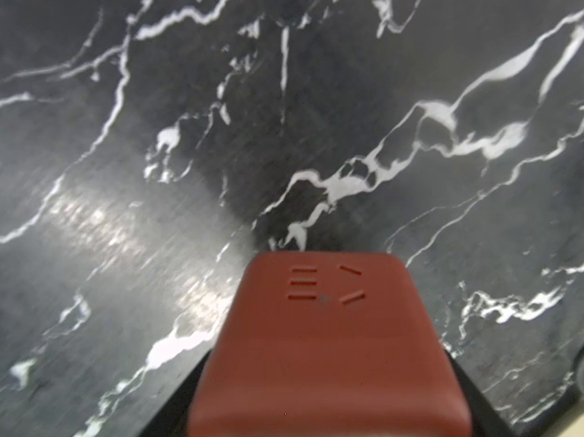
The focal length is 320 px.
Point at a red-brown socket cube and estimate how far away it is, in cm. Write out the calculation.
Location: (327, 350)
Endpoints: (208, 363), (450, 363)
Apparent span = 450 - 208 = 242 px
Real span ≈ 5.0 cm
Depth = focal length * real span / apparent span = 320 * 5.0 / 242 = 6.6 cm
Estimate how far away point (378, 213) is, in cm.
13.0
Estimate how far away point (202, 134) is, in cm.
10.2
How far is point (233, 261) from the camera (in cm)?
12.2
